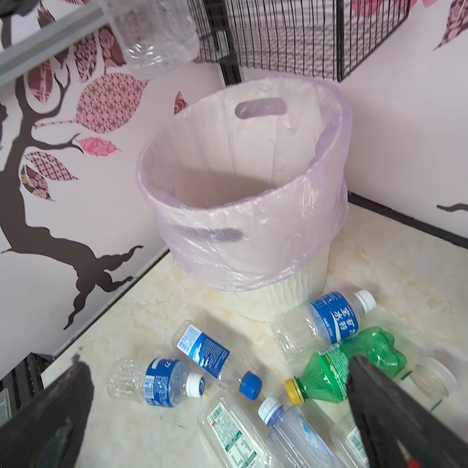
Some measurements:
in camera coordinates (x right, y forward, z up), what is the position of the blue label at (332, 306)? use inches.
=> (6.8, 15.5, -4.7)
